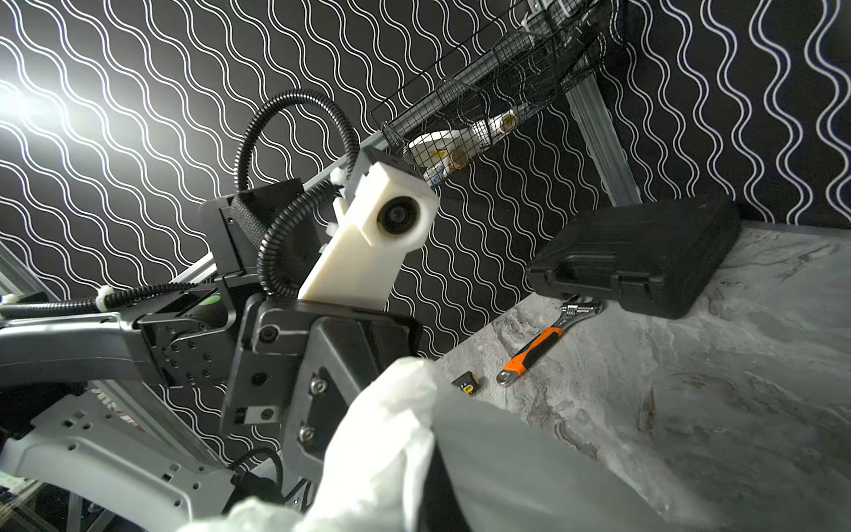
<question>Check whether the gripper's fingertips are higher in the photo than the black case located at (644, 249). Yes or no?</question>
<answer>no</answer>
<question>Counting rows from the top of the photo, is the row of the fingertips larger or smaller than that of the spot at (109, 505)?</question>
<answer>smaller</answer>
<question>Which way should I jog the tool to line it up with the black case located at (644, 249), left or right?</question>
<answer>right</answer>
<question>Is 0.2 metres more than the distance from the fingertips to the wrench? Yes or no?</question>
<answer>no</answer>
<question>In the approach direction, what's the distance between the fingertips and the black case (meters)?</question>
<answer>about 0.308 metres</answer>
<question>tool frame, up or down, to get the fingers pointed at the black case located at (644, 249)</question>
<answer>down</answer>
